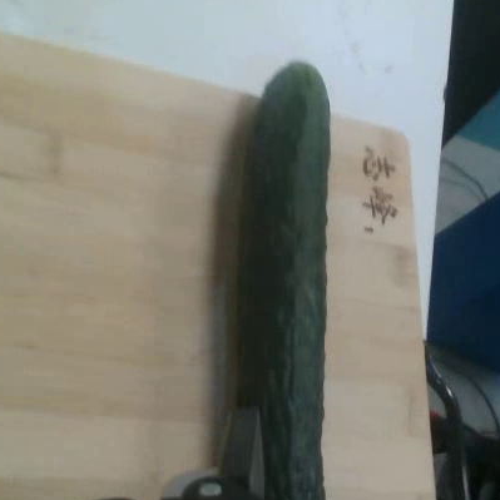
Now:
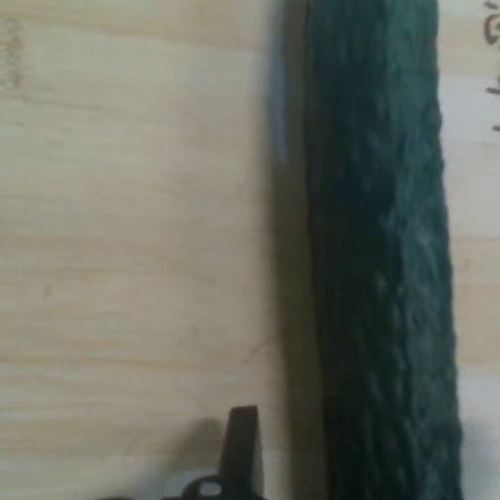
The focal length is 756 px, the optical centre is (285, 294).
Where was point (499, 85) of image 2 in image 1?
[370, 202]
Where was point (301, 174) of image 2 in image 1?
[235, 247]
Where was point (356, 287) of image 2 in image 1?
[265, 318]
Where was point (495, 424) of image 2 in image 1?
[350, 421]
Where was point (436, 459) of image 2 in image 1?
[306, 425]
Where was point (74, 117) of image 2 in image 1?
[90, 197]
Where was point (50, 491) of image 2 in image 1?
[58, 434]
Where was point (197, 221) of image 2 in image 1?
[164, 271]
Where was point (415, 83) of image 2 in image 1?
[310, 197]
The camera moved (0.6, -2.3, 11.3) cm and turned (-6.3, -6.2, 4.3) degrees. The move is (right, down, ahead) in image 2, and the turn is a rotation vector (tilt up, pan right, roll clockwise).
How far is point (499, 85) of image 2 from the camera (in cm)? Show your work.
Match in image 1: (370, 202)
Lens distortion: small
Without the rotation = (370, 202) rotated by (6.3, 6.2, -4.3) degrees = (446, 104)
Parallax in x = 446 - 499 = -53 px
Pixels from centre = 446 - 285 = 161 px
Depth = (focal length * move right - pixels from centre * move ahead) / parallax = (756 * 0.6 - 161 * 11.3) / (-53) = (453.6 - 1819.3) / (-53) = -1365.7 / (-53) = 25.8 cm
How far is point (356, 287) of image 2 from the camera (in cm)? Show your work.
Match in image 1: (265, 318)
Lens distortion: small
Without the rotation = (265, 318) rotated by (6.3, 6.2, -4.3) degrees = (346, 233)
Parallax in y = 233 - 287 = -54 px
Pixels from centre = 233 - 294 = -61 px
Depth = (focal length * move down - pixels from centre * move ahead) / parallax = (756 * (-2.3) - (-61) * 11.3) / (-54) = (-1738.8 - (-689.3)) / (-54) = -1049.5 / (-54) = 19.4 cm
